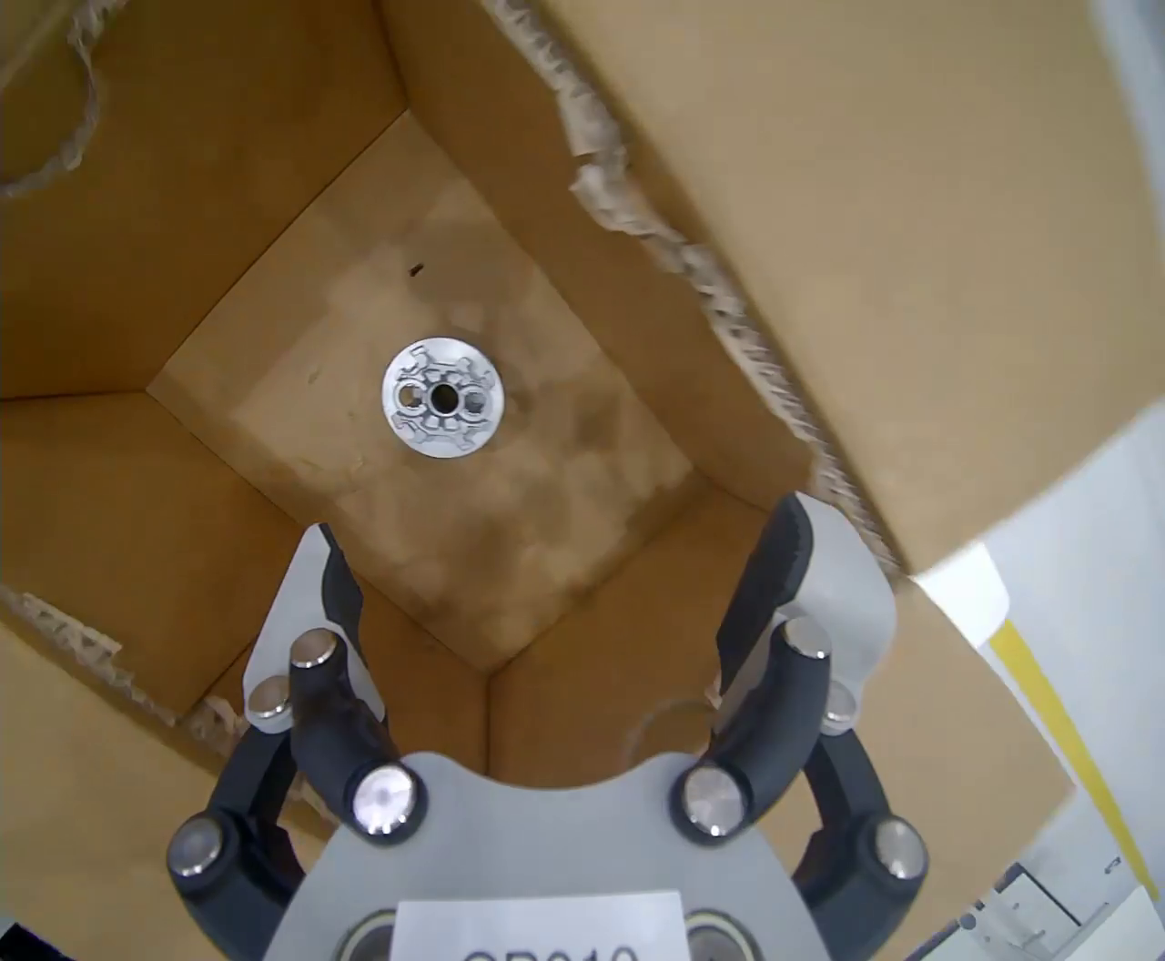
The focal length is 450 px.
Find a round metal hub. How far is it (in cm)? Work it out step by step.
Location: (442, 395)
Edges: (382, 397), (503, 397)
Apparent size = 503 - 382 = 121 px
Physical size ~ 6.3 cm
Depth = focal length * physical size / apparent size = 450 * 6.3 / 121 = 23.4 cm
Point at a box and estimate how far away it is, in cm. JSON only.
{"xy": [907, 308], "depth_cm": 13.3}
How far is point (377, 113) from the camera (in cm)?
21.7
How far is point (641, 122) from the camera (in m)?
0.114
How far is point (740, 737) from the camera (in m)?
0.064
